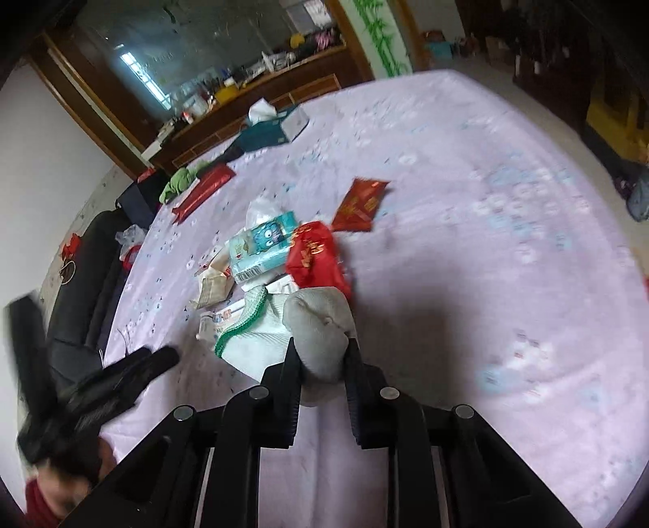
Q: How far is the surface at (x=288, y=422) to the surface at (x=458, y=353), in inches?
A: 5.8 inches
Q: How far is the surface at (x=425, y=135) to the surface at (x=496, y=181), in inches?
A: 5.6 inches
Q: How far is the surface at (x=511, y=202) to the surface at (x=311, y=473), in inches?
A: 12.5 inches
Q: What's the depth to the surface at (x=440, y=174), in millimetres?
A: 253 millimetres
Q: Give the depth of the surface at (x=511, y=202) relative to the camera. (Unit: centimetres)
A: 19.6 centimetres
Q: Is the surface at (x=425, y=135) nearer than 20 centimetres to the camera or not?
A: no
